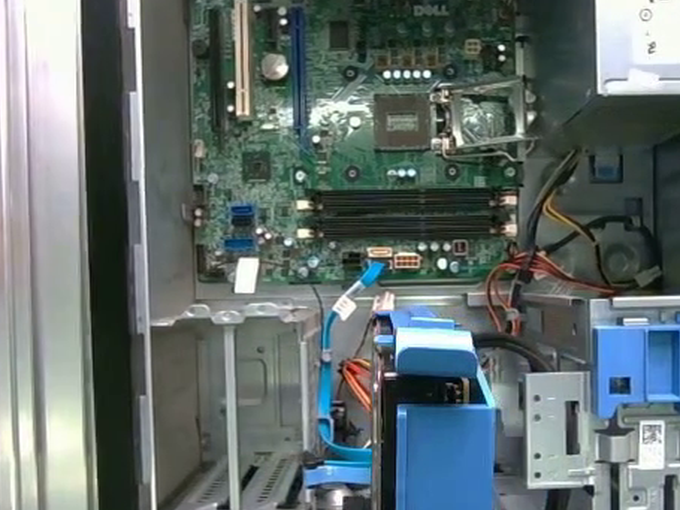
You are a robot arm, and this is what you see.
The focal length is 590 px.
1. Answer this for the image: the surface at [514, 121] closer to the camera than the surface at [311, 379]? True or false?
False.
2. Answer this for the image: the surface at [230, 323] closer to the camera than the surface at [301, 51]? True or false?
True.
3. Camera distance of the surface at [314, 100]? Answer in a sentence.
In camera coordinates, the surface at [314, 100] has a depth of 17.9 inches.
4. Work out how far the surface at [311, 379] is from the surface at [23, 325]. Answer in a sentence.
Measured point to point, the surface at [311, 379] and the surface at [23, 325] are 10.7 inches apart.
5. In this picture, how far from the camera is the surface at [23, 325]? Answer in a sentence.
The camera depth at the surface at [23, 325] is 19.0 inches.
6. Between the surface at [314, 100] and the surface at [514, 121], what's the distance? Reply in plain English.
Straight-line distance, the surface at [314, 100] to the surface at [514, 121]: 5.9 inches.
